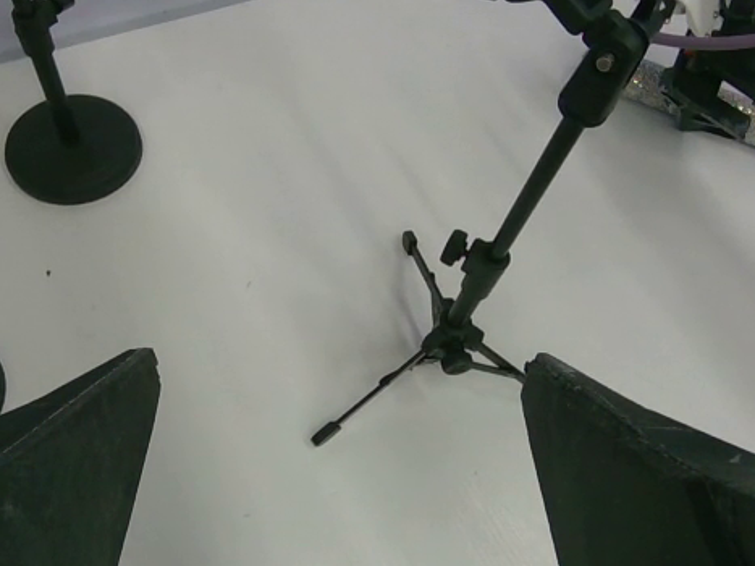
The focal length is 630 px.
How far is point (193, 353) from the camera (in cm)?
47.9
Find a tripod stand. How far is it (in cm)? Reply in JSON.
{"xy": [620, 41], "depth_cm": 21.7}
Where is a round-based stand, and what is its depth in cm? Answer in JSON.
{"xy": [59, 173], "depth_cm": 52.5}
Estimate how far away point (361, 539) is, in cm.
42.6
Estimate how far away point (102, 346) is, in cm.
47.4
